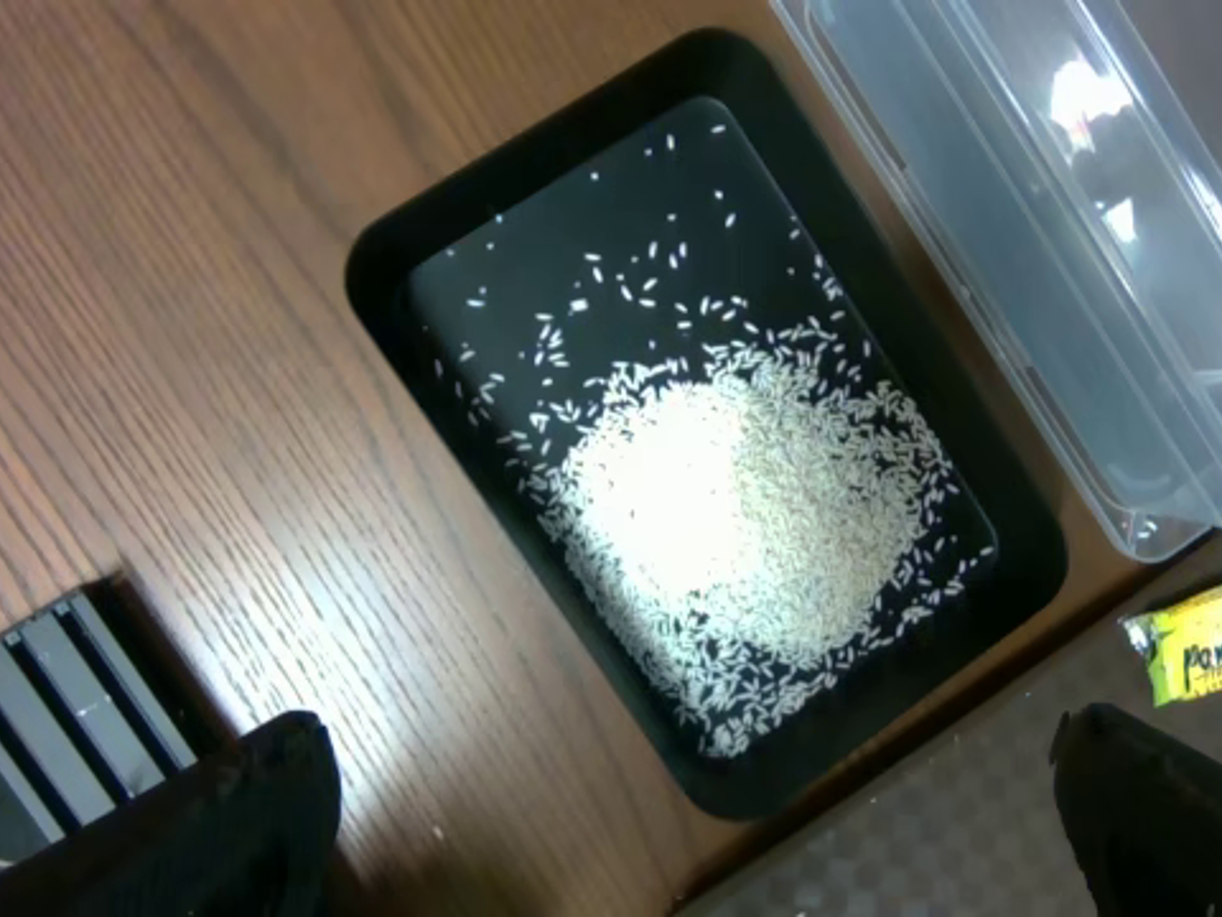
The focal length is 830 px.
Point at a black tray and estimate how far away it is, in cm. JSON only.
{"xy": [703, 77], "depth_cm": 34.9}
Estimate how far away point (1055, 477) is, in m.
0.377
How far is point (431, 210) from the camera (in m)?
0.325
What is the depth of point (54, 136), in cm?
31.9
